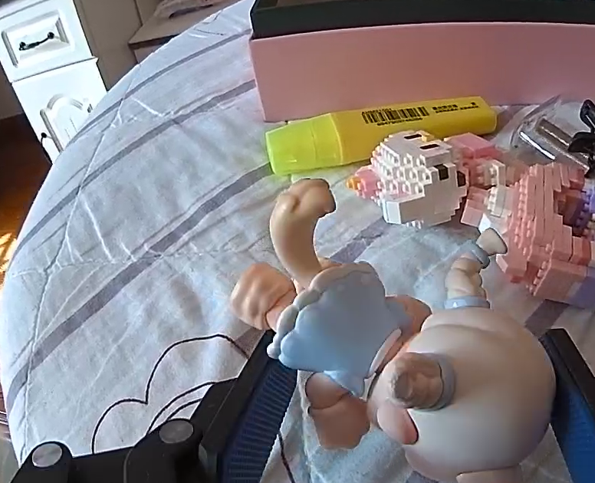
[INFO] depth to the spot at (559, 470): 10.0 centimeters
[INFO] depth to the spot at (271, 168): 19.4 centimeters
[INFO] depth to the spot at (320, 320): 9.7 centimeters
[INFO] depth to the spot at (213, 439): 7.8 centimeters
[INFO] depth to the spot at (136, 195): 20.3 centimeters
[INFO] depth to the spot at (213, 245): 17.5 centimeters
